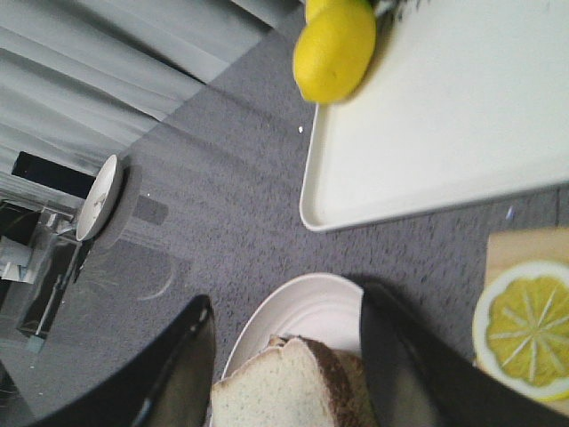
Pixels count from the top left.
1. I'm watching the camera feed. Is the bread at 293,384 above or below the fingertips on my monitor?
In the shot, the bread at 293,384 is below the fingertips.
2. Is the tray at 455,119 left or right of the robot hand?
Easy: right.
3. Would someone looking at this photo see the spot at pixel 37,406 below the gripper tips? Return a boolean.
True.
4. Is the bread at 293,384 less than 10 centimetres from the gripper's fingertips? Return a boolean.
false
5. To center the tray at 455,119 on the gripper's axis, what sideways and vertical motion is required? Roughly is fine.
It's 11 centimetres to the right and 2 centimetres up in the gripper's frame.
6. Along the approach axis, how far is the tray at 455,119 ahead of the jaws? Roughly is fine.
Around 20 centimetres to go.
